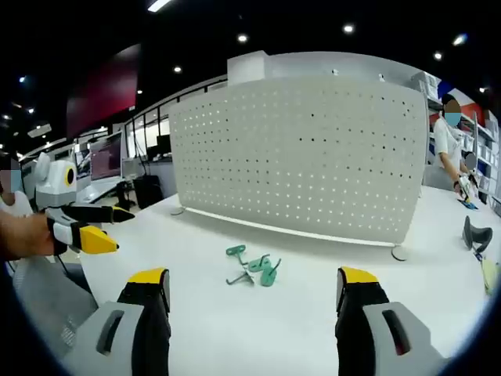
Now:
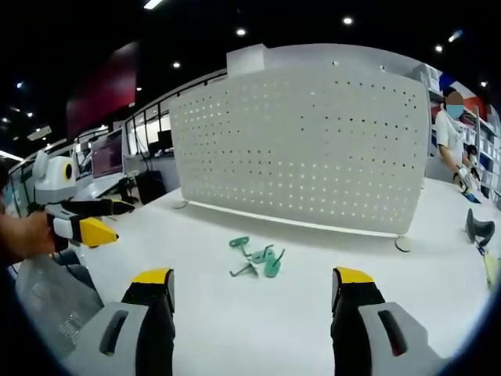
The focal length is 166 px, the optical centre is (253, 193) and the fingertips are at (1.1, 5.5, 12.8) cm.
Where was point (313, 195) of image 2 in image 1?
[310, 205]
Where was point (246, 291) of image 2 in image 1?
[242, 299]
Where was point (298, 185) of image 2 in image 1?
[295, 194]
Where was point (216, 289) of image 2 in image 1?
[212, 296]
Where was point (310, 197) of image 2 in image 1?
[307, 207]
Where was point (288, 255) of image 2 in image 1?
[284, 264]
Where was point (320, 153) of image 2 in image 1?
[318, 163]
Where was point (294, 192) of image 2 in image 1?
[291, 201]
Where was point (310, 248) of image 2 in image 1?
[306, 258]
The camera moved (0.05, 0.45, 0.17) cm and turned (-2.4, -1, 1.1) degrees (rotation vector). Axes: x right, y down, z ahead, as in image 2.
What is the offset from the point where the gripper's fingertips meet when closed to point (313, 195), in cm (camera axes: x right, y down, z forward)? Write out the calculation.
In image 1: (310, 205)
Lens distortion: small
Without the rotation = (310, 205) rotated by (2.4, 1, -1.1) degrees = (313, 197)
Disparity in y = 197 - 195 = 2 px, too small to triangulate
Depth ≈ 35.8 cm
Right of the camera ≈ 13.7 cm
Down from the camera ≈ 0.3 cm
Offset = (right, down, depth) - fingertips = (13.7, 0.3, 35.8) - (1.1, 5.5, 12.8) = (12.6, -5.2, 23.0) cm
Would closing now pinch that exact spot? no
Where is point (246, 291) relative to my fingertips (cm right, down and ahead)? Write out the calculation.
In image 1: (242, 299)
Lens distortion: too large to triangulate
Depth ≈ 23.3 cm
Right of the camera ≈ -1.1 cm
Down from the camera ≈ 15.7 cm
Offset = (right, down, depth) - fingertips = (-1.1, 15.7, 23.3) - (1.1, 5.5, 12.8) = (-2.2, 10.2, 10.5) cm
Would closing now pinch that exact spot? no
